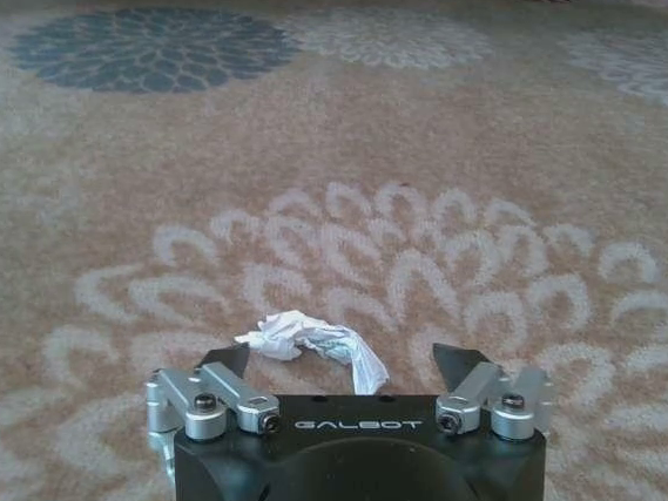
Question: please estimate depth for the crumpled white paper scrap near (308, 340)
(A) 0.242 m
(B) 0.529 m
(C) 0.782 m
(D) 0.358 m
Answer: A

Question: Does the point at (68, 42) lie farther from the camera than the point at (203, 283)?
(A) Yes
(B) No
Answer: A

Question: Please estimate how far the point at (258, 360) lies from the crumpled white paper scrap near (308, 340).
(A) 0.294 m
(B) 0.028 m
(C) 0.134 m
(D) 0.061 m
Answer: B

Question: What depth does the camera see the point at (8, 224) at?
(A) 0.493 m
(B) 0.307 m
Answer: B

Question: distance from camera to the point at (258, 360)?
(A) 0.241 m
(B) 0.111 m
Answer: A

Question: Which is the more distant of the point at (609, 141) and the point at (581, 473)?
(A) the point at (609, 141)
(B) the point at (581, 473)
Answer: A

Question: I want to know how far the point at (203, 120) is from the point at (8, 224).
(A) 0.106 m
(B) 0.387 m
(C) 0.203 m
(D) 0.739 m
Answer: C

